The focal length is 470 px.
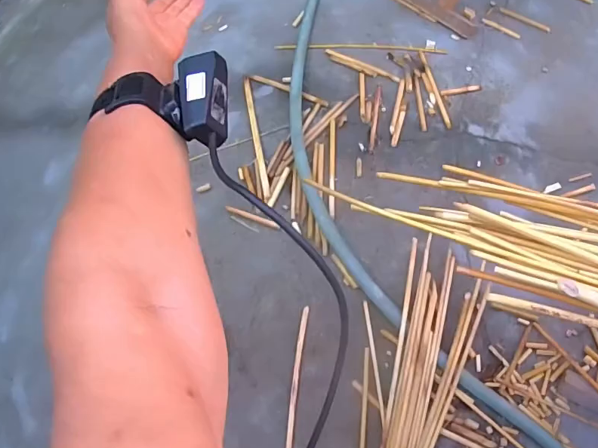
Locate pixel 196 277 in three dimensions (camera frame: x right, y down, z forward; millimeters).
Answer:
(-58, 29, 256)

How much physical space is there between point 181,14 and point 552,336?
0.635 m

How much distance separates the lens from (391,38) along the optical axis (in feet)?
2.723

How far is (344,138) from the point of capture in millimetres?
783

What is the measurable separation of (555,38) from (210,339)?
0.839 metres

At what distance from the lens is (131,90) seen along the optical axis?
30.0cm

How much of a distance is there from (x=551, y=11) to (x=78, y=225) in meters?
0.910

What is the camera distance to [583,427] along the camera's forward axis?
0.531 m

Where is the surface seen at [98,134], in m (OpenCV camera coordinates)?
(-0.130, -0.059, 0.278)

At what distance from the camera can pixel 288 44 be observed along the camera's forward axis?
875 millimetres

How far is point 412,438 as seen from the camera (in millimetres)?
593

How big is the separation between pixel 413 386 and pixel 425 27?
0.645m

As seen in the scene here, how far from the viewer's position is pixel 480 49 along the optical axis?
2.527 ft

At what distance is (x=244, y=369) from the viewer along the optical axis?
28.30 inches

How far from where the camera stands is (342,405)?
25.63 inches

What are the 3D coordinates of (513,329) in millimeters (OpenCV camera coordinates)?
(308, 149, 607)
